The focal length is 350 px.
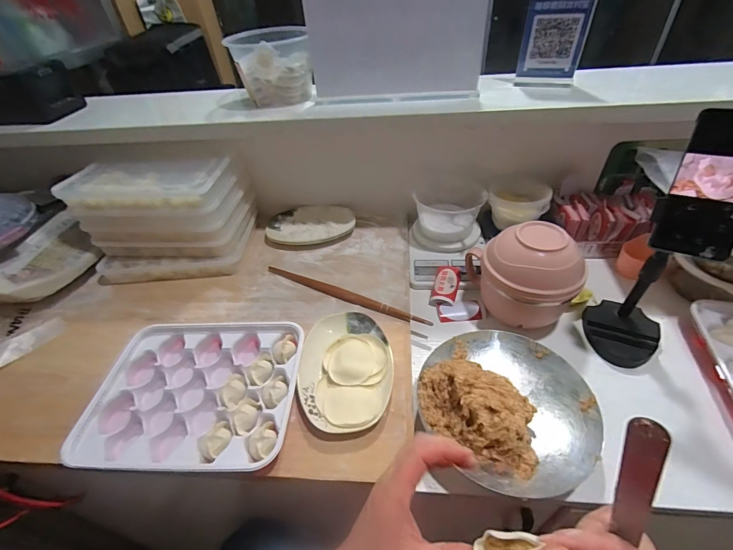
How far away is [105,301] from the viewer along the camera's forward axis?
0.70m

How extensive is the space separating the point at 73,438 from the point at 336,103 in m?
0.65

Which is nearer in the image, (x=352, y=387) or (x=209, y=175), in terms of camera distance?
(x=352, y=387)

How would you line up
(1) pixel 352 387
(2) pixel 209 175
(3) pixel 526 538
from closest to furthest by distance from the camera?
1. (3) pixel 526 538
2. (1) pixel 352 387
3. (2) pixel 209 175

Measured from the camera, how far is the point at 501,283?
0.55 meters

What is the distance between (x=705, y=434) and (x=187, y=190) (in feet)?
2.75

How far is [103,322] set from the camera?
2.103ft

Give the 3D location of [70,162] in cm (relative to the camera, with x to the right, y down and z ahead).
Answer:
(-66.6, -25.2, 78.9)

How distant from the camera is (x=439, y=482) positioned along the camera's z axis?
0.43 metres

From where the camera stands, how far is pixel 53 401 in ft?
1.84

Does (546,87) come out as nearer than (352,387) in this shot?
No

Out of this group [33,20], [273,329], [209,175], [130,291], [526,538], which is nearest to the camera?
[526,538]

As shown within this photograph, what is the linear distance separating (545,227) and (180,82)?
1.69 meters

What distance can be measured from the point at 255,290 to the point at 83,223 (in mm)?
354

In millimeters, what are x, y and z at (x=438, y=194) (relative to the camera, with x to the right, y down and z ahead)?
(159, -180, 781)

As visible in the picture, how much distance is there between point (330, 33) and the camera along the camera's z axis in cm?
59.8

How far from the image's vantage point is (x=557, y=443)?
0.44 meters

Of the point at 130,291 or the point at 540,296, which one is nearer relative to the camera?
the point at 540,296

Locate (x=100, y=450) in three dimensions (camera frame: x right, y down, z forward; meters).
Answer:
(-0.341, 0.224, 0.448)

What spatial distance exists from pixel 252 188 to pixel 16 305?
0.51 meters

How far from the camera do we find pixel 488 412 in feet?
1.37

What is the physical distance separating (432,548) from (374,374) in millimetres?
261

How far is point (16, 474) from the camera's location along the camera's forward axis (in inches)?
20.28
